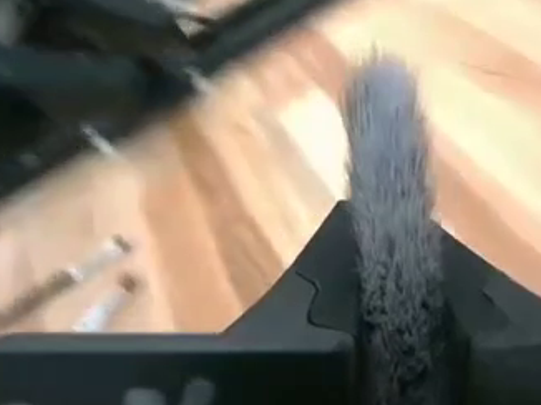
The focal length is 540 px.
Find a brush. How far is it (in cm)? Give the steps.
Position in the image: (390, 178)
Endpoints: (356, 242), (441, 236)
Apparent span = √((441 − 356)² + (242 − 236)²) = 85 px
Actual span ≈ 1.3 cm
Depth = focal length × actual span / apparent span = 540 × 1.3 / 85 = 8.3 cm
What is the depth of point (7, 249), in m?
0.45
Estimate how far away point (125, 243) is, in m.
0.41
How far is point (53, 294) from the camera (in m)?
0.39
